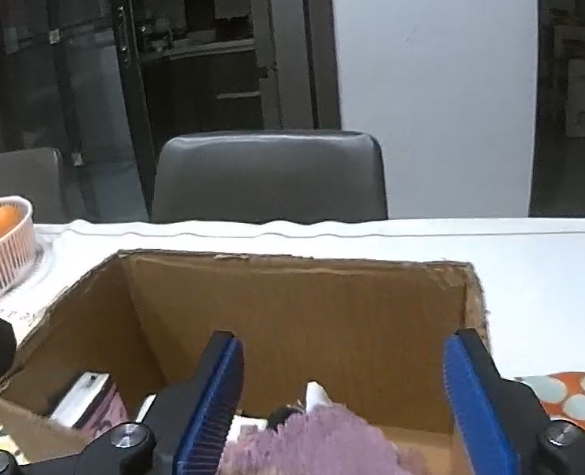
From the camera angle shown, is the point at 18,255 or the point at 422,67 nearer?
the point at 18,255

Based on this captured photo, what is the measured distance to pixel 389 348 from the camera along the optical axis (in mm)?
286

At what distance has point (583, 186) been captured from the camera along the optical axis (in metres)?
2.327

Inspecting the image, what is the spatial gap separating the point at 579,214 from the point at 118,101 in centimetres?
210.7

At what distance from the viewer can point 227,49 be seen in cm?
325.0

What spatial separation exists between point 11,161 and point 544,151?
3.017 m

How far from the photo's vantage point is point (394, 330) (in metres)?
0.278

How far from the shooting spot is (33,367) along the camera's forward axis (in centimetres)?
23.1

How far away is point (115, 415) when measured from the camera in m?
0.263

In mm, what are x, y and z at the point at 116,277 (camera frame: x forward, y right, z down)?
(310, -118, 27)

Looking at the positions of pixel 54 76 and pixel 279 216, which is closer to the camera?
pixel 279 216

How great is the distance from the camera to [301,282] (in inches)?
11.03

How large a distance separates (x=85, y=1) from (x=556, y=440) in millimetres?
1877

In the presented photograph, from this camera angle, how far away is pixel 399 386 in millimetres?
299

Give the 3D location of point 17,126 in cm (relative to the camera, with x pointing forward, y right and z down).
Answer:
(182.4, -120.6, -46.1)

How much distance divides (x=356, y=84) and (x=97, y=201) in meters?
1.179

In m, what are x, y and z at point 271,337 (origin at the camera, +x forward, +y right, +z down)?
(0.306, -0.014, 0.064)

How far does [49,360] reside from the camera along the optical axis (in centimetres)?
24.5

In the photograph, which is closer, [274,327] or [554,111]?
[274,327]

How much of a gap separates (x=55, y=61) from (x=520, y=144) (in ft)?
5.537

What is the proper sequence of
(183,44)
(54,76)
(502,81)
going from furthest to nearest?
(183,44), (54,76), (502,81)

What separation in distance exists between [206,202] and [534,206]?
1.968 m

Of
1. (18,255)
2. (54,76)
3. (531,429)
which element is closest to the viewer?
(531,429)
